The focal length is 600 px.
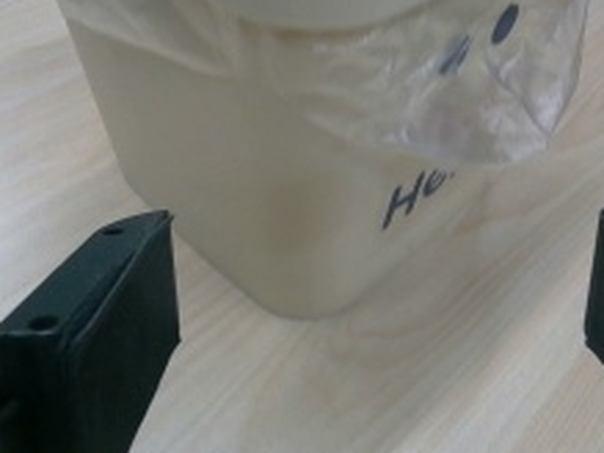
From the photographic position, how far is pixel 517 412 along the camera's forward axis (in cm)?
21.4

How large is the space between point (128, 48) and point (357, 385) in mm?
139

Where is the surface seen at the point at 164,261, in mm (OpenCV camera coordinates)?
(-21, 5, 95)

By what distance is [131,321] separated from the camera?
83 millimetres

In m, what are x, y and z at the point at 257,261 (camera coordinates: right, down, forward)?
(-0.016, 0.012, 0.219)

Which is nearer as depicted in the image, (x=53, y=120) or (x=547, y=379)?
(x=547, y=379)

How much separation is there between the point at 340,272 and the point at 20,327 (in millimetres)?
156

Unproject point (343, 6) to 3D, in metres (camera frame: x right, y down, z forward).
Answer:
(0.009, -0.047, 0.125)

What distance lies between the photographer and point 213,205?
8.49 inches

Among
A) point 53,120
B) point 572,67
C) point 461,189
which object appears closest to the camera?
point 572,67

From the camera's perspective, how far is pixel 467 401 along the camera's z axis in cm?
21.7

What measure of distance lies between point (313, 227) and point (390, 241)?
0.160 feet

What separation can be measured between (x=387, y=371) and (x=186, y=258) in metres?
0.10

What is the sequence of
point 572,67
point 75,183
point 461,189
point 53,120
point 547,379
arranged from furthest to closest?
point 53,120 > point 75,183 > point 461,189 > point 547,379 > point 572,67

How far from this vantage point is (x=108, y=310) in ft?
0.25

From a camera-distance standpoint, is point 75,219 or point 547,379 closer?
point 547,379

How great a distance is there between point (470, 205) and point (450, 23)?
139mm

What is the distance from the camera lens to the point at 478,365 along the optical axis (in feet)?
0.74

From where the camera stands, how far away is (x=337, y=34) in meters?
0.13

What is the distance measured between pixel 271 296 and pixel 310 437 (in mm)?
53

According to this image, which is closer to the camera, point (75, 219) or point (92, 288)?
point (92, 288)

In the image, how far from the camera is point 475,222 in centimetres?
27.4

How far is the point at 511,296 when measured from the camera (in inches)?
9.72
